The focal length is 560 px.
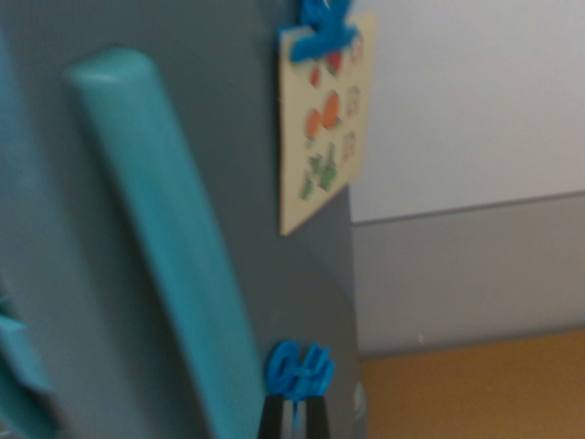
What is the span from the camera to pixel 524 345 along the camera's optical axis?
51.6 cm

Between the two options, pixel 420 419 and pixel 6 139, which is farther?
pixel 420 419

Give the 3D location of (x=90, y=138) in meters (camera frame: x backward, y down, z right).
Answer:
(-0.130, -0.020, -0.048)

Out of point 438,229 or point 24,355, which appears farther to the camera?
point 438,229

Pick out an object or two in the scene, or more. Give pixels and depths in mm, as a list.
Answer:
- cream card (321, 137): 226 mm
- blue magnet (319, 28): 199 mm
- orange counter (485, 389): 489 mm
- pale wall (476, 101): 404 mm
- grey fridge door (247, 118): 186 mm
- long handle (174, 266): 145 mm

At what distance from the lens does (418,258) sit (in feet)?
1.56

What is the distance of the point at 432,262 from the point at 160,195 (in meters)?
0.37

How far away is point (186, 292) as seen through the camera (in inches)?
5.87

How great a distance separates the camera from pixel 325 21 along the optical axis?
7.81 inches

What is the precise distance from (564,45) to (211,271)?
0.34 meters

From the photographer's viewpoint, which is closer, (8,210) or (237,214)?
(8,210)

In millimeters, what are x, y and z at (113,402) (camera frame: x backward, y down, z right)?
(-167, 53, -54)

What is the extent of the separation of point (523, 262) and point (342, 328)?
0.767ft

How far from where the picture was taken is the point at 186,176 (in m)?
0.14

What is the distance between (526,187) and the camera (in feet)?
1.45

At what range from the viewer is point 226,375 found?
0.553 feet

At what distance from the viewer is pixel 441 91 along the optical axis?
0.40 meters

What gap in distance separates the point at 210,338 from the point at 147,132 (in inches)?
2.45
